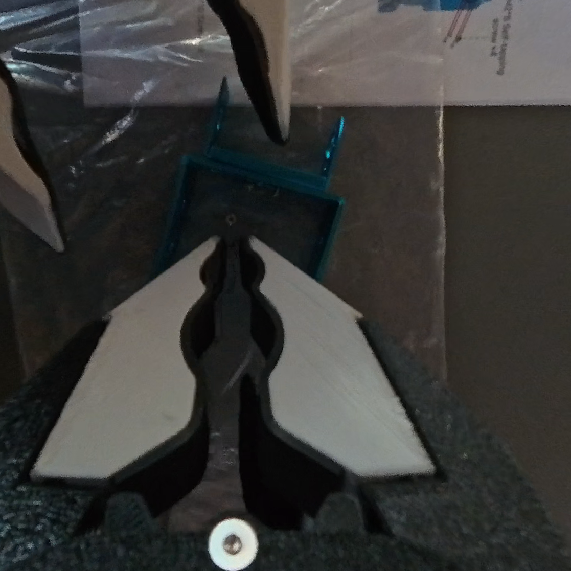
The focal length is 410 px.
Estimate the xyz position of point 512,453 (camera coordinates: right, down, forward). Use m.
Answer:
(0.094, 0.071, 0.189)

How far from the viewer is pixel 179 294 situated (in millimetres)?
101

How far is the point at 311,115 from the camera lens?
0.159 metres

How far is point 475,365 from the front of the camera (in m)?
0.181

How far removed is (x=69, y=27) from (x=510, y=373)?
22.1cm

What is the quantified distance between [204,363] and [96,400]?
3.92 inches

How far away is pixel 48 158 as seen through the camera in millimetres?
152

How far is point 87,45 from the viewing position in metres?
0.146

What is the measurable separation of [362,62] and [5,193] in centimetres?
13.0

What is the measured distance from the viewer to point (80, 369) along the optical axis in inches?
3.06

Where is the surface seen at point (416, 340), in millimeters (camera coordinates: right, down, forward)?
(52, 22, 177)

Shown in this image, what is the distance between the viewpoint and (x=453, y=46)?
0.521ft

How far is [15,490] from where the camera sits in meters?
0.057

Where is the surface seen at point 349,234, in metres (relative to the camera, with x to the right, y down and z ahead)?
(0.024, -0.021, 0.168)

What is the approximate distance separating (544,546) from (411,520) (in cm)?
1.7

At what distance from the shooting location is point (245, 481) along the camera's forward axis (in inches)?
7.12
